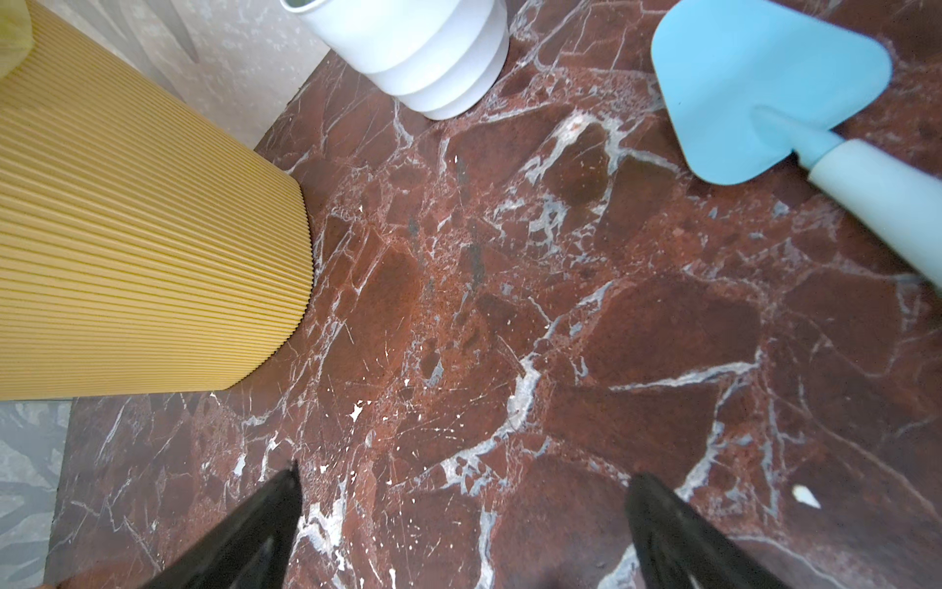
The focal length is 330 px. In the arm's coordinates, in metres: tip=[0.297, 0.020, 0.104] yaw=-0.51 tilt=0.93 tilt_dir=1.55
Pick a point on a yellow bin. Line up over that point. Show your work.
Yellow bin: at (155, 238)
Going straight down, the gripper lands at: (554, 452)
Error right in the image ≈ -0.205 m
Error up in the image ≈ 0.119 m
Image right, in the arm's axes = (cos(yaw), sin(yaw)) = (cos(-0.51), sin(-0.51)) = (0.873, -0.488)
Image up, in the arm's axes = (-sin(yaw), cos(yaw)) = (0.488, 0.873)
Move = error right × image right + error up × image up = -0.205 × (0.873, -0.488) + 0.119 × (0.488, 0.873) = (-0.121, 0.204) m
Goal = tip + move = (0.297, 0.020) + (-0.121, 0.204) = (0.176, 0.224) m
Length of the move = √((-0.121)² + 0.204²) = 0.237 m
Lined up already (within 0.02 m)? 0.237 ≥ 0.02, so no
